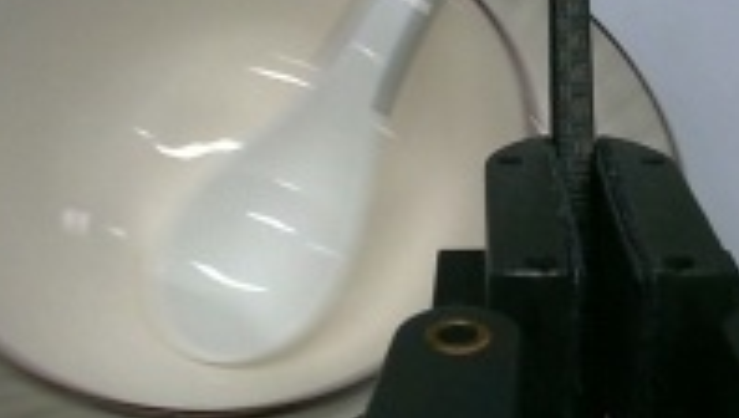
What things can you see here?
There is a white spoon, a cream-coloured dish with a dark rim, and a black gripper.
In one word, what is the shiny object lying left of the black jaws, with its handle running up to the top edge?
Spoon
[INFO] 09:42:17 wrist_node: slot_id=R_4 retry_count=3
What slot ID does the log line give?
The slot ID is R_4.
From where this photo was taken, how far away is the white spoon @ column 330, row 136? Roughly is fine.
183 mm
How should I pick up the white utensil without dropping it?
Grip it gently but firmly by the handle, since its smooth surface could slip.
